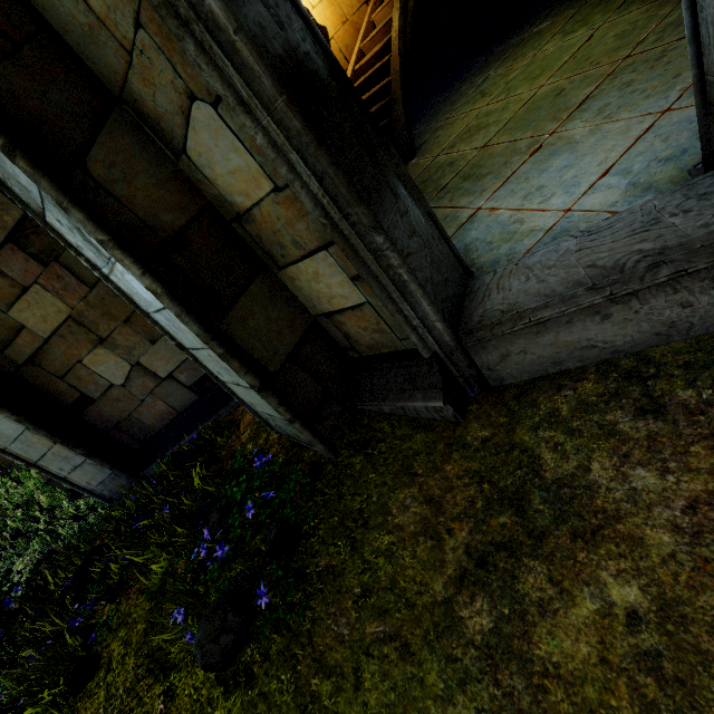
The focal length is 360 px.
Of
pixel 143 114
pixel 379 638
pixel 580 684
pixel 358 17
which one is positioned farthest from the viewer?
pixel 358 17

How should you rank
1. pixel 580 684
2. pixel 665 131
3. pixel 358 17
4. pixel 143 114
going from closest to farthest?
pixel 580 684
pixel 143 114
pixel 665 131
pixel 358 17

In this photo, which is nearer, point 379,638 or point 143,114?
point 379,638

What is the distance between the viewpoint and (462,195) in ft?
14.2

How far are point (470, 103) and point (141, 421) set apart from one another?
24.8 ft

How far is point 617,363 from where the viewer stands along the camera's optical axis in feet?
7.25

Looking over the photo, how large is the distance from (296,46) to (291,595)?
296cm

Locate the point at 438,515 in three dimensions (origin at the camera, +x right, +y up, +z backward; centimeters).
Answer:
(50, -97, -218)

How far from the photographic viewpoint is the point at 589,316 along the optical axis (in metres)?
2.03

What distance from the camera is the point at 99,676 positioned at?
2.94 m

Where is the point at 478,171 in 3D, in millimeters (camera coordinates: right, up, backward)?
(1513, 2321, -4461)

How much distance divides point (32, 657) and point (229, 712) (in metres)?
2.89

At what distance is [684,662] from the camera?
1.30 m

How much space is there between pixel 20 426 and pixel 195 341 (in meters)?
3.65

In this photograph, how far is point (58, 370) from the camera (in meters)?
4.57

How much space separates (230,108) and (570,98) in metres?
4.27

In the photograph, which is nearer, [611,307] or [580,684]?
[580,684]

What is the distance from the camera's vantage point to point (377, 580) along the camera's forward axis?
81.7 inches

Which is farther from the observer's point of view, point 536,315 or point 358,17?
point 358,17

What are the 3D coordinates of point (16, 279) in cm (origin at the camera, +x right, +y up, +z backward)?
(-377, 86, -395)

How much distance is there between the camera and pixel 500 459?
224 centimetres

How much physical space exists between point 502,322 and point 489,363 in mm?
337

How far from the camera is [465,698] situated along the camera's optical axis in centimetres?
156
